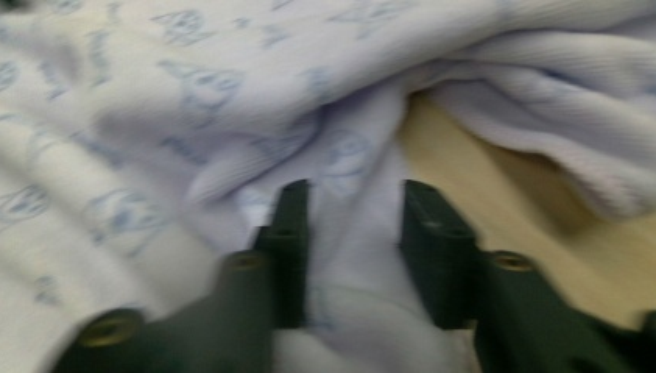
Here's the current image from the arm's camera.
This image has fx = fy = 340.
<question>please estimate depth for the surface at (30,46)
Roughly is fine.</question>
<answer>7 inches</answer>
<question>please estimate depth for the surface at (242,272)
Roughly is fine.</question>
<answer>3 inches</answer>
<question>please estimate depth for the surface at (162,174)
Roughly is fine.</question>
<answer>6 inches</answer>
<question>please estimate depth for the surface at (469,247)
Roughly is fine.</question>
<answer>3 inches</answer>
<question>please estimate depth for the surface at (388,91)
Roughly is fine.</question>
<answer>6 inches</answer>
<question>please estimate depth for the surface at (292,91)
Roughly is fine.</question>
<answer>5 inches</answer>
